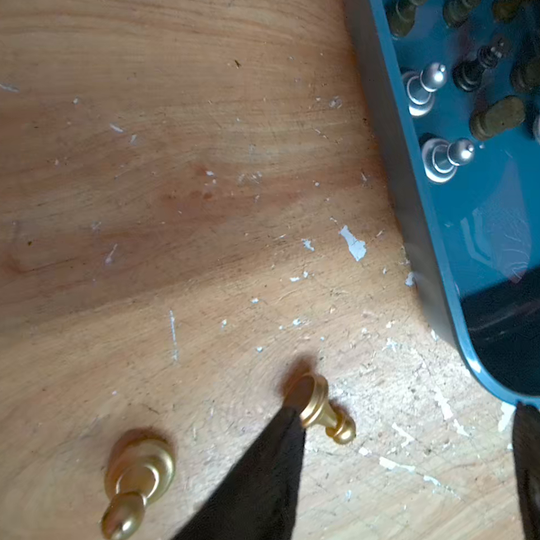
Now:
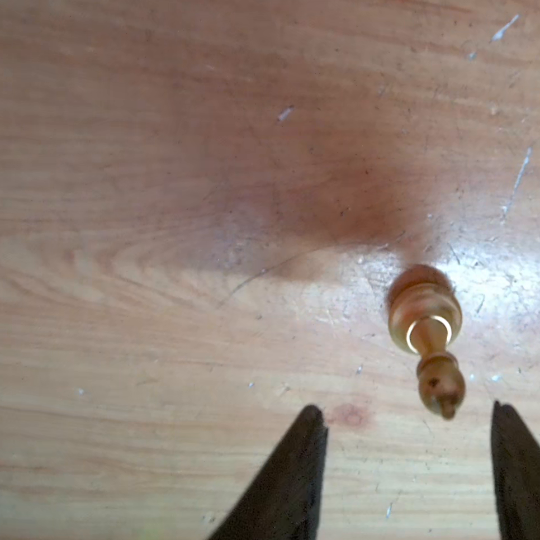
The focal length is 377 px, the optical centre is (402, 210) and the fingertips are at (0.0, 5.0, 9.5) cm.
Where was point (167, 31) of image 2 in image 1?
out of view
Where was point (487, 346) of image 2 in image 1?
[220, 463]
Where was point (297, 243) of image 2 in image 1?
[1, 475]
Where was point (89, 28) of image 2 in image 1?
out of view
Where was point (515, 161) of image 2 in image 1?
[164, 323]
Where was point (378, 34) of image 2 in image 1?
[13, 299]
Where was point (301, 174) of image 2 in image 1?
out of view
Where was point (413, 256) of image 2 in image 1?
[115, 429]
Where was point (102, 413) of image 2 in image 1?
out of view
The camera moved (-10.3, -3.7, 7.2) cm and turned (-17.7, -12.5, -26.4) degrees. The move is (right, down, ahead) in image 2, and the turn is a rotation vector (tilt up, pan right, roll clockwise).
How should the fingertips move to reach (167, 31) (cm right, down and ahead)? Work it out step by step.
Same point in image 1: out of view, so can't triangulate
Depth ≈ 9.8 cm
Right of the camera ≈ -6.1 cm
Down from the camera ≈ -4.4 cm
Offset = (right, down, depth) − fingertips = (-6.1, -4.4, 9.8) − (0.0, 5.0, 9.5) = (-6.1, -9.4, 0.3) cm
Between the fingers? no
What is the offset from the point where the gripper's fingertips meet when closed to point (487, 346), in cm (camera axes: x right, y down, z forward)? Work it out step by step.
Same point in image 1: (220, 463)
Lens distortion: small
With the camera's turn undone = (220, 463) rotated by (17.7, 12.5, 26.4) degrees = (274, 242)
Shift in x = 274 − 487 = -213 px
Pixels from centre = 274 − 402 = -128 px
Depth = (focal length × move right − pixels from centre × move ahead) ÷ shift = (377 × (-10.3) − (-128) × 7.2) ÷ (-213) = (-3883.1 − (-921.6)) ÷ (-213) = -2961.5 ÷ (-213) = 13.9 cm
Right of the camera ≈ 3.1 cm
Down from the camera ≈ 4.7 cm
Offset = (right, down, depth) − fingertips = (3.1, 4.7, 13.9) − (0.0, 5.0, 9.5) = (3.1, -0.3, 4.4) cm
Between the fingers? no
